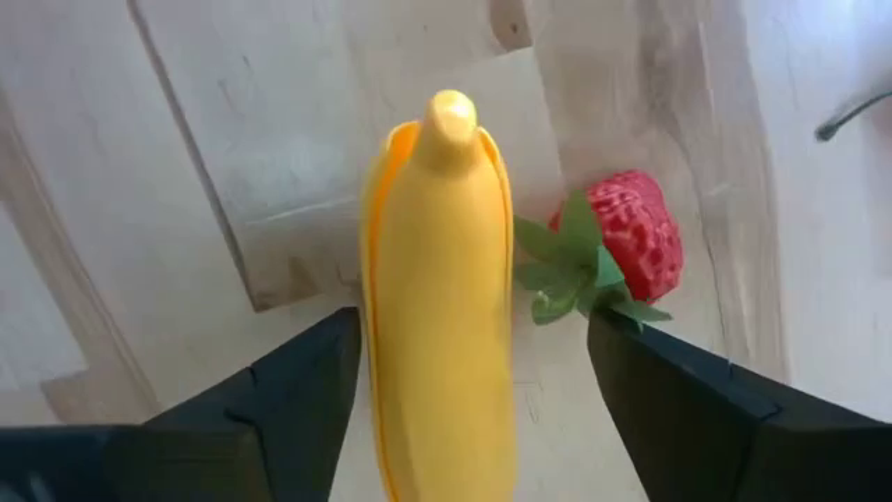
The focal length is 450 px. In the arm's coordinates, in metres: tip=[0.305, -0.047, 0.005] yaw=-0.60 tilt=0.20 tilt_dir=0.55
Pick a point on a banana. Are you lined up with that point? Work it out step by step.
Banana: at (435, 301)
Going straight down, the gripper lands at: (488, 329)
Gap right in the picture ≈ -0.014 m
Gap up in the picture ≈ 0.012 m
Picture right, in the arm's axes = (cos(yaw), sin(yaw)) = (cos(-0.60), sin(-0.60)) = (0.825, -0.565)
Picture up, in the arm's axes = (-sin(yaw), cos(yaw)) = (0.565, 0.825)
Move = gap right × picture right + gap up × picture up = -0.014 × (0.825, -0.565) + 0.012 × (0.565, 0.825) = (-0.005, 0.018) m
New position = tip + move = (0.305, -0.047) + (-0.005, 0.018) = (0.300, -0.029) m
Distance to move = √((-0.005)² + 0.018²) = 0.019 m
Lined up (within 0.02 m)? 0.019 < 0.02, so yes
